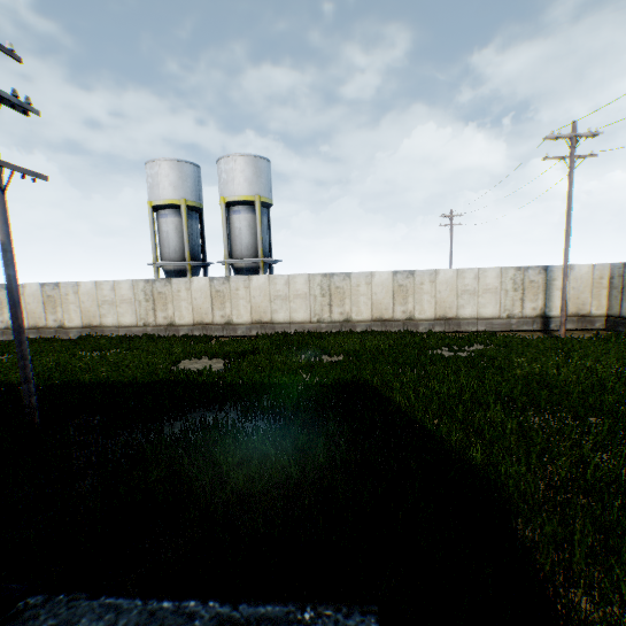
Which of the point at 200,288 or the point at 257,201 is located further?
the point at 257,201

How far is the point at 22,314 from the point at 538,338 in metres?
19.2

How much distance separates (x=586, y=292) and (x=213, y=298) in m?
21.7

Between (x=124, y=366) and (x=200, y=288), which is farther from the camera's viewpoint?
(x=200, y=288)

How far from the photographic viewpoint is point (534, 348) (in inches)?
590

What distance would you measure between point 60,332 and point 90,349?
6789 mm

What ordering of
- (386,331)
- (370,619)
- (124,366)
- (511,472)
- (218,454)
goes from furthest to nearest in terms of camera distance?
(386,331) → (124,366) → (218,454) → (511,472) → (370,619)

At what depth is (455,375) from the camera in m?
10.9

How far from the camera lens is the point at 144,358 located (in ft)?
51.5

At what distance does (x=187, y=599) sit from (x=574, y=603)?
3.46 meters

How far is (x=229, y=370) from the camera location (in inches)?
509

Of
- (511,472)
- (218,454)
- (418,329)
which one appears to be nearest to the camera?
(511,472)

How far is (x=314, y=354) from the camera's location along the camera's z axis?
51.1 ft

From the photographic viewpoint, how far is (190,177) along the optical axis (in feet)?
95.4

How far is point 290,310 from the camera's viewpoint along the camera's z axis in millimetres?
22334

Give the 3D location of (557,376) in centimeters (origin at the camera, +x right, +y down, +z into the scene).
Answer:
(714, 187, 1047)

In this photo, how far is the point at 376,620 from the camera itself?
270cm

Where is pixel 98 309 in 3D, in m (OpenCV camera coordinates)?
(-13.59, -0.14, 23.64)

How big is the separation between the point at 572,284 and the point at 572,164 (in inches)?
276

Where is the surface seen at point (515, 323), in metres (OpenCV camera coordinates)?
(11.67, 0.65, 20.97)

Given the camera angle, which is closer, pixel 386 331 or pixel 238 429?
pixel 238 429

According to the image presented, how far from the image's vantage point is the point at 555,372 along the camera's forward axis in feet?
34.5

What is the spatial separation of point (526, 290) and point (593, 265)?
12.2 ft
